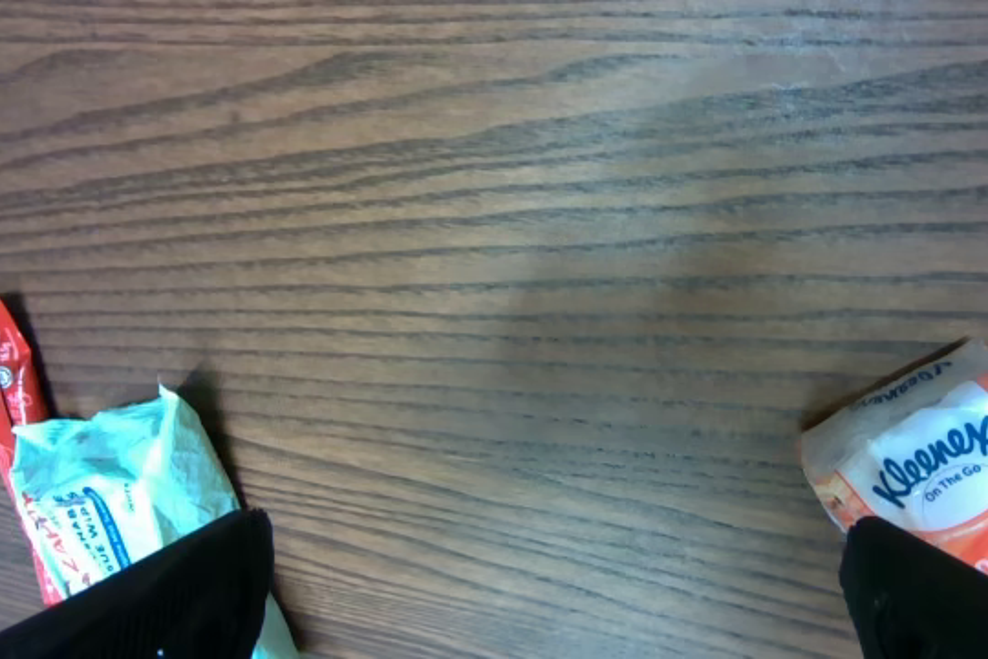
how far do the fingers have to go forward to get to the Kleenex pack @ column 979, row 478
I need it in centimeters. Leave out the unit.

3.0

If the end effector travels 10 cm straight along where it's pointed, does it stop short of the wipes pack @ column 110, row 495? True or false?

false

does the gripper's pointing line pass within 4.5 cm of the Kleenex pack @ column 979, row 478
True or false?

false

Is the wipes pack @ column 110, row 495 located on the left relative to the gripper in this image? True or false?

true

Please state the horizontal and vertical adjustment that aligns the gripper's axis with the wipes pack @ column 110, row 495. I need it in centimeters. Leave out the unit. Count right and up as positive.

(-14.4, -5.6)

